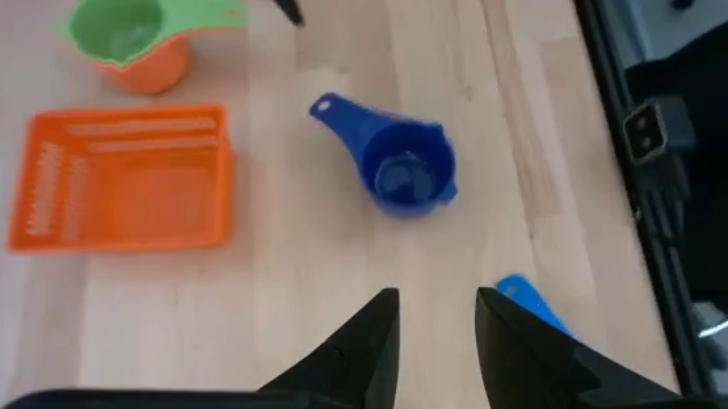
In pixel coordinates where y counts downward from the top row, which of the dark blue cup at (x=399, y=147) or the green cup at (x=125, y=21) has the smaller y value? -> the green cup
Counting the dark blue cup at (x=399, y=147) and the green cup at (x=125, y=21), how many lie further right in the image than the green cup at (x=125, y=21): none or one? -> one
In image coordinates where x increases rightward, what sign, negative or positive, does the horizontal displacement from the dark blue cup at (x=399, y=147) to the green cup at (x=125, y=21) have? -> negative
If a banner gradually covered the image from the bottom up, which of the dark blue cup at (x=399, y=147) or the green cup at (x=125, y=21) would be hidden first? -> the dark blue cup
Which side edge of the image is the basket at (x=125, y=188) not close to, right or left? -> right
